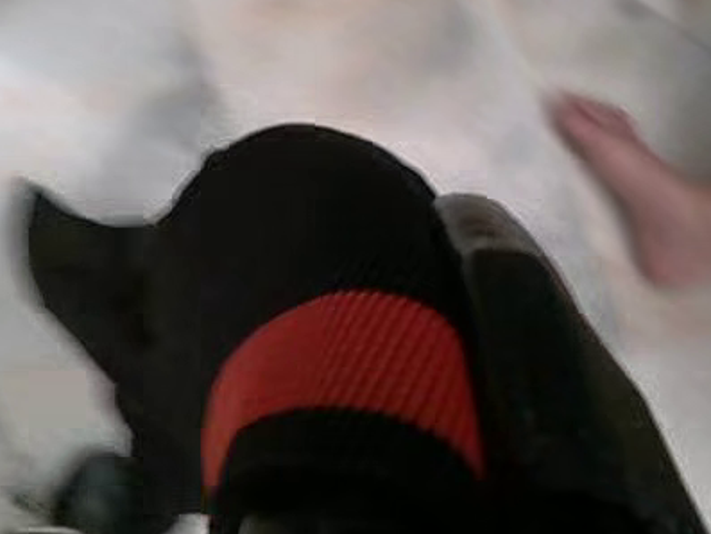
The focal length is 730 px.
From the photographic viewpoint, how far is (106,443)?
0.62m

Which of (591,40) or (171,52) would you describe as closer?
(171,52)

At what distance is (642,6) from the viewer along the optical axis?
0.82 m

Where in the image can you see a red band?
[342, 373]

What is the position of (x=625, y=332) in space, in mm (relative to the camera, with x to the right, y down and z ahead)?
(286, 69, 787)

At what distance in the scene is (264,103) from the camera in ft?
2.22

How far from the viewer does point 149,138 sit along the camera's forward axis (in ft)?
2.13

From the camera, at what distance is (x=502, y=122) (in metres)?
0.75

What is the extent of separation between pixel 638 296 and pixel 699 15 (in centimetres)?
34.2

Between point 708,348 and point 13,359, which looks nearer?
point 13,359

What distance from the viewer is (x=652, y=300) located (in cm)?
80.1

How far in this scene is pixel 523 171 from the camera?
0.75 metres

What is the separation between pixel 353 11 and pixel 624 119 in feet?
1.00

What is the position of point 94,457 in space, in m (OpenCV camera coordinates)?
(-0.219, 0.159, 0.604)

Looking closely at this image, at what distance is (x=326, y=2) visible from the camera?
0.70m

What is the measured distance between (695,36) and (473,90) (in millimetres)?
302

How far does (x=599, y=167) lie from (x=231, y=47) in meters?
0.39
